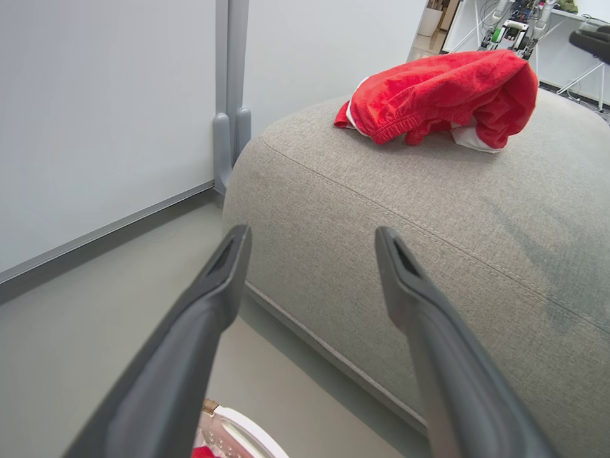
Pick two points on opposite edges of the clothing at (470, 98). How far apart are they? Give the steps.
Real size ≈ 19.4 cm
Edge pixels: (354, 92), (535, 102)
Apparent size = √((535 - 354)² + (102 - 92)²) = 181 px
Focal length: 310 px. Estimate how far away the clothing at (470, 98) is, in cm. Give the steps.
Depth = focal length · real size / apparent size = 310 · 19.4 / 181 = 33.2 cm
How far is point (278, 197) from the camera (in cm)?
37.5
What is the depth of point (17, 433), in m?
0.364
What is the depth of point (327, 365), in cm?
51.5
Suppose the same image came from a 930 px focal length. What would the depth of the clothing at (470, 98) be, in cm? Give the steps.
Depth = focal length · real size / apparent size = 930 · 19.4 / 181 = 99.7 cm
